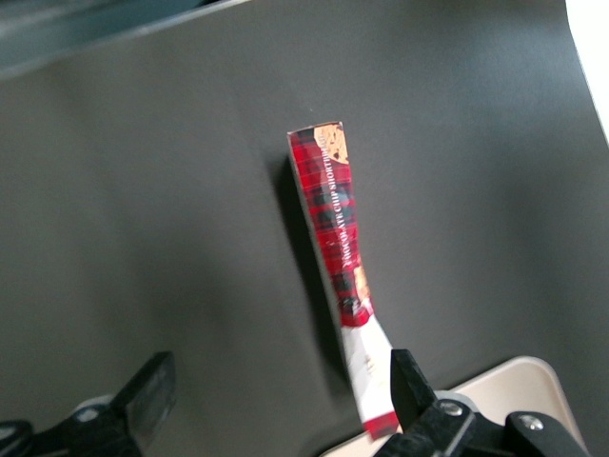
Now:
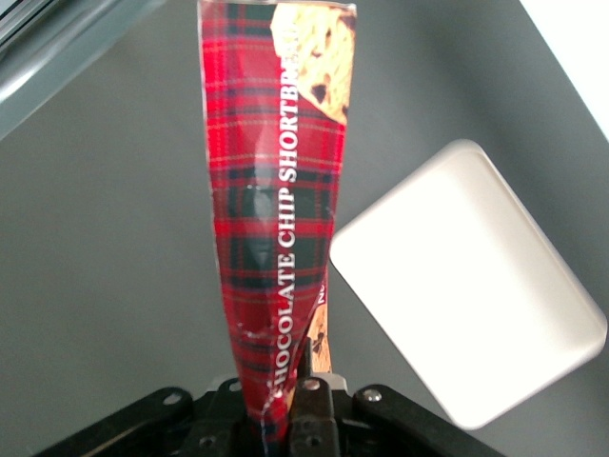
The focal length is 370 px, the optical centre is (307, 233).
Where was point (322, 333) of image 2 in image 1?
moved
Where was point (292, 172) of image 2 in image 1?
moved
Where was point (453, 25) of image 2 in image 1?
[542, 198]
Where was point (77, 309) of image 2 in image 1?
out of view
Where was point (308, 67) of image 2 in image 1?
moved
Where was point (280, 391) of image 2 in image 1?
moved
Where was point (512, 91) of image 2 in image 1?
[595, 303]
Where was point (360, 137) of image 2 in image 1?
[391, 312]
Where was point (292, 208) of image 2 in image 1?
moved
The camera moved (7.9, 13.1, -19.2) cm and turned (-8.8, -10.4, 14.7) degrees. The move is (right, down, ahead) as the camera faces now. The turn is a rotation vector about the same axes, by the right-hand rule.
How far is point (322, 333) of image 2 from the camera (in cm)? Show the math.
Same point in image 1: it moved, so can't triangulate
Depth ≈ 19.2 cm
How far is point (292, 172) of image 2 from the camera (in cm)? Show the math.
Same point in image 1: it moved, so can't triangulate
Depth ≈ 9.6 cm
